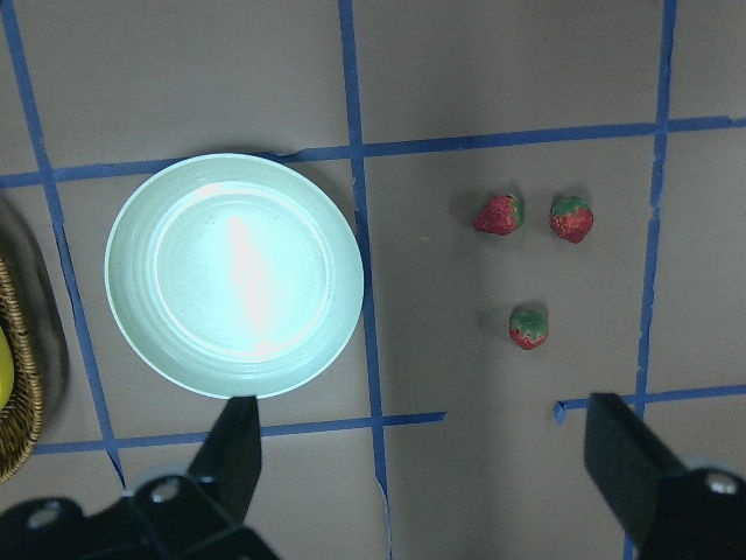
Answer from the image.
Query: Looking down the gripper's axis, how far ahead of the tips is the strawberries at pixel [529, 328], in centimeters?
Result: 27.7 cm.
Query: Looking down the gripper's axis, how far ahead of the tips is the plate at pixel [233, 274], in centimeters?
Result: 27.7 cm.
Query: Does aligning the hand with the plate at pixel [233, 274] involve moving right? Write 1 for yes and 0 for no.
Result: 0
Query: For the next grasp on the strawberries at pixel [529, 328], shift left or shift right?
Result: Right.
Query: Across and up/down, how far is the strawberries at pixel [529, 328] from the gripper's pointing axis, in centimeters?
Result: Right: 10.1 cm, down: 5.9 cm.
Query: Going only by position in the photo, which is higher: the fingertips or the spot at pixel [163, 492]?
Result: The fingertips.
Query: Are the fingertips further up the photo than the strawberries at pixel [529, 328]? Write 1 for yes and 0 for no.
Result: 0.
